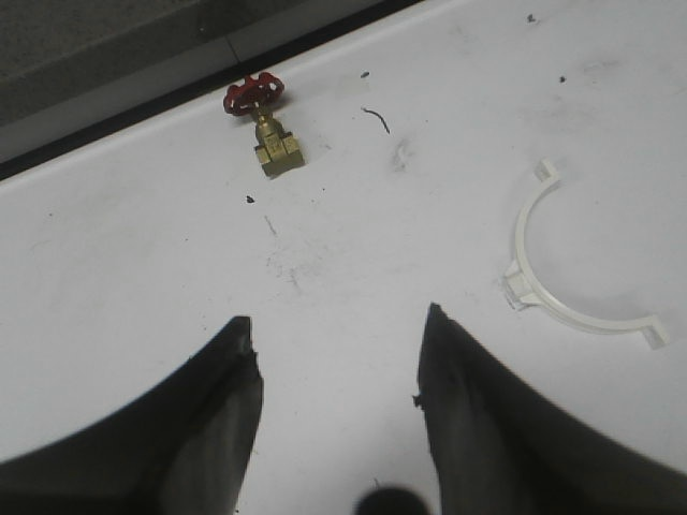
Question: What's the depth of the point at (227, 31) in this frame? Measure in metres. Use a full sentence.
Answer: From the viewpoint of this photo, the point at (227, 31) is 0.420 m away.

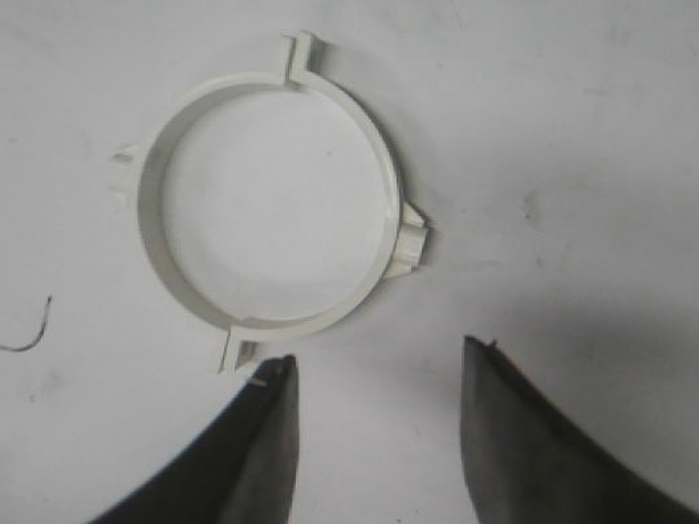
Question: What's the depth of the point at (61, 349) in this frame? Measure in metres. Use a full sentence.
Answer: From the viewpoint of this photo, the point at (61, 349) is 0.336 m away.

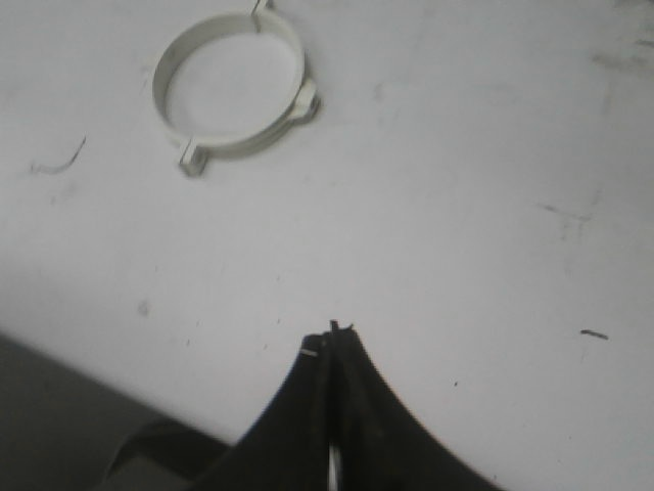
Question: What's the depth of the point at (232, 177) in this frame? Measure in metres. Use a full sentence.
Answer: From the viewpoint of this photo, the point at (232, 177) is 0.383 m away.

